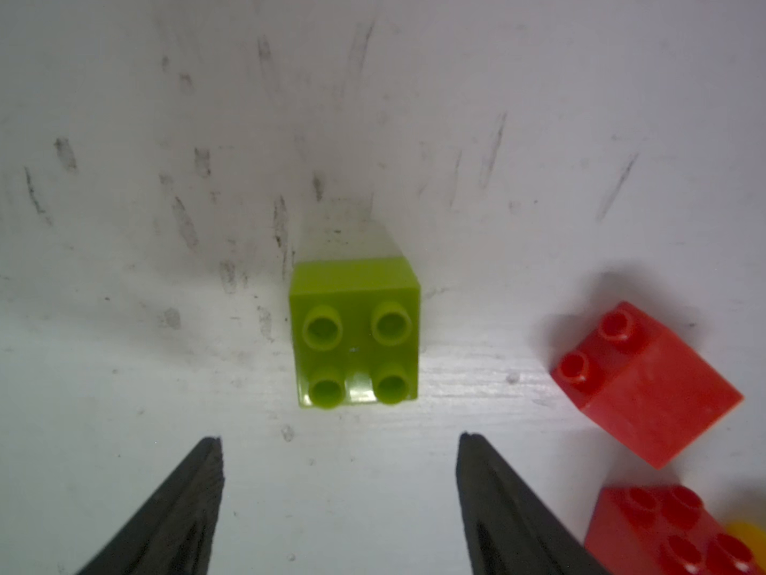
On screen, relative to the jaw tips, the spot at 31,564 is lower.
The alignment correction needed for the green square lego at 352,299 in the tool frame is 3 mm right and 40 mm up.
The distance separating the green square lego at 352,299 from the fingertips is 41 mm.
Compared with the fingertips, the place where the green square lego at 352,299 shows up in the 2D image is higher.
